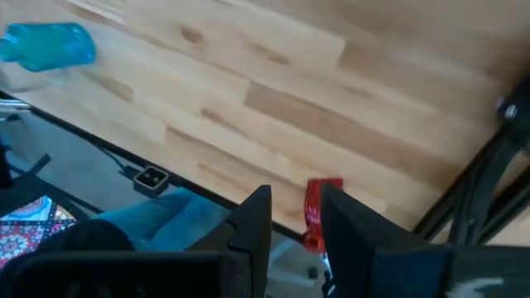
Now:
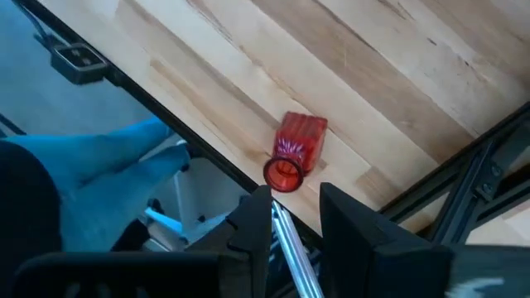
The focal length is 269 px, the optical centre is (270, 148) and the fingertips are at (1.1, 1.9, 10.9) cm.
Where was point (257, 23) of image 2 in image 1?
[266, 124]
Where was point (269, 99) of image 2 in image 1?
[292, 173]
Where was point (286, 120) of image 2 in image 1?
[309, 185]
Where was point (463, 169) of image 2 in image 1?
[459, 197]
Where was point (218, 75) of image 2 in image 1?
[249, 164]
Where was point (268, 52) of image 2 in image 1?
[281, 141]
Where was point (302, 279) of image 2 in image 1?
out of view
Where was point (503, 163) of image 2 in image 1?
[488, 189]
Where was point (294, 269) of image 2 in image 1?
out of view
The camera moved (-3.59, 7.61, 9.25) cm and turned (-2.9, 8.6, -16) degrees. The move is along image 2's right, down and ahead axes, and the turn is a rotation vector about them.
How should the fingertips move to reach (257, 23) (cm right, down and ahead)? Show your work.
Match in image 1: (266, 124)
Lens distortion: small
Corrected for the turn = (266, 124) rotated by (2.9, -8.6, 16) degrees = (234, 104)
Parallax in y = 104 − 23 = 81 px
Pixels from centre = 104 − 148 = -44 px
Depth = (focal length × move down − pixels from centre × move ahead) / parallax = (269 × 7.61 − (-44) × 9.25) / 81 = (2047.09 − (-407)) / 81 = 2454.09 / 81 = 30.3 cm
Right of the camera ≈ -1.5 cm
Down from the camera ≈ -14.3 cm
Offset = (right, down, depth) − fingertips = (-1.5, -14.3, 30.3) − (1.1, 1.9, 10.9) = (-2.6, -16.2, 19.4) cm
Would closing now pinch that exact spot? no
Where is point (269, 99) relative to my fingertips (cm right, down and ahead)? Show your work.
Match in image 1: (292, 173)
Lens distortion: small
Corrected for the turn = (292, 173) rotated by (2.9, -8.6, 16) degrees = (246, 159)
Parallax in y = 159 − 99 = 60 px
Pixels from centre = 159 − 148 = 11 px
Depth = (focal length × move down − pixels from centre × move ahead) / parallax = (269 × 7.61 − 11 × 9.25) / 60 = (2047.09 − 101.75) / 60 = 1945.34 / 60 = 32.4 cm
Right of the camera = (x − centre x) × depth / focal length = (269 − 270) × 32.4 / 269 = -0.1 cm
Down from the camera = (y − centre y) × depth / focal length = (99 − 148) × 32.4 / 269 = -5.9 cm
Offset = (right, down, depth) − fingertips = (-0.1, -5.9, 32.4) − (1.1, 1.9, 10.9) = (-1.2, -7.8, 21.5) cm
Would closing now pinch that exact spot? no
